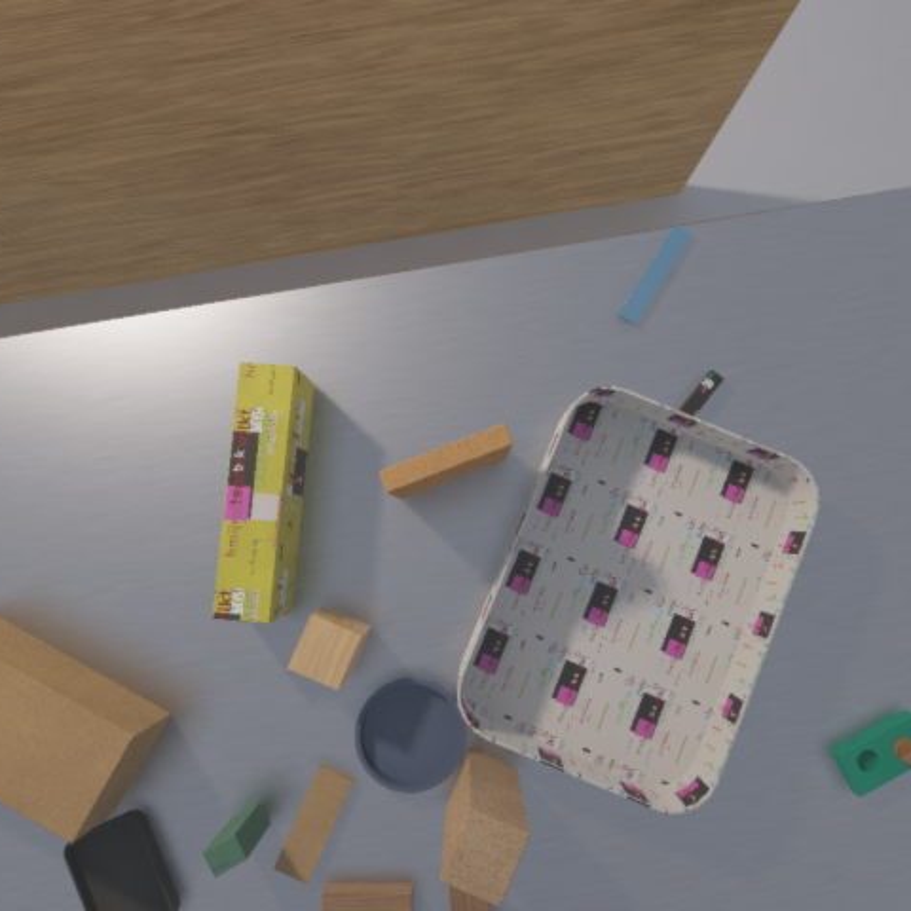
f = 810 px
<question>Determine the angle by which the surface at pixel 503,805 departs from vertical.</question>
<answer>0 deg.</answer>
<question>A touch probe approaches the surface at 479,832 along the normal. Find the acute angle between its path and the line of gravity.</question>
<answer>0 deg.</answer>
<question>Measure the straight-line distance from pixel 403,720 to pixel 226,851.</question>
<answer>181 mm.</answer>
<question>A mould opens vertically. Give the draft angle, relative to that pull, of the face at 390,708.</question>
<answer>90 deg.</answer>
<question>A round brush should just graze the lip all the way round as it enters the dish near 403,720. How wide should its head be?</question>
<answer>93 mm.</answer>
